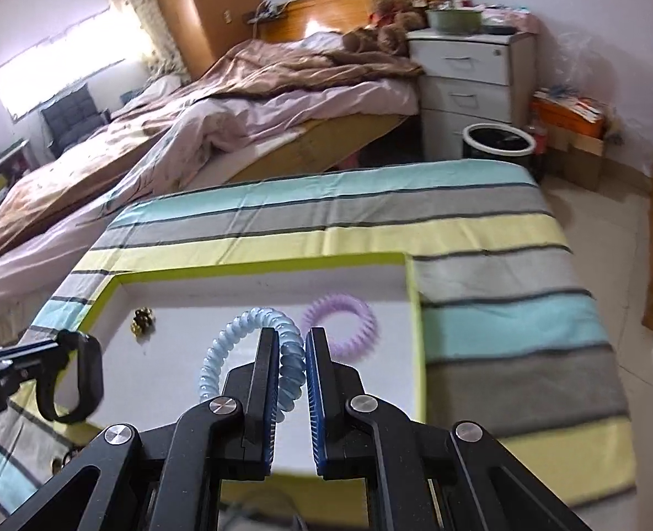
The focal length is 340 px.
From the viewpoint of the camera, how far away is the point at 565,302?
204 millimetres

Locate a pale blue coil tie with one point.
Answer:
[236,330]

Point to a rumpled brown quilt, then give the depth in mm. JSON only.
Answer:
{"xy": [291, 77], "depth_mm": 1014}

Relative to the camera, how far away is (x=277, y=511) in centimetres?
15.0

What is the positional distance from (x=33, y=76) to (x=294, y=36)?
213.7 cm

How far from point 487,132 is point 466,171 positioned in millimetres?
826

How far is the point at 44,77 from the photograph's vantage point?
1694 millimetres

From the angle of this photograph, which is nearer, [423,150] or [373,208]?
[373,208]

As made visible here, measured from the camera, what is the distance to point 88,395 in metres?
0.151

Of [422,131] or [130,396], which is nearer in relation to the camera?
[130,396]

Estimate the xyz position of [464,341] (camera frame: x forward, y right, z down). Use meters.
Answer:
(0.208, 0.092, 0.050)

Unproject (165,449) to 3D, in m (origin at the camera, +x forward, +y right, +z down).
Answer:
(0.061, -0.034, 0.041)

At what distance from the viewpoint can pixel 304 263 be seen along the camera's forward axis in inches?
10.07

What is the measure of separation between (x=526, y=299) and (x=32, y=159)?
2.932m

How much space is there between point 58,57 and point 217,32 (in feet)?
4.614

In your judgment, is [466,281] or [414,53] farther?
[414,53]

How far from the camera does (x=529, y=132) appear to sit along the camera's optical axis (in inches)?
40.26

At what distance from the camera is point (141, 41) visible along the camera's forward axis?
2.064 metres

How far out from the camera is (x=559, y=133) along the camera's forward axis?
3.280 ft
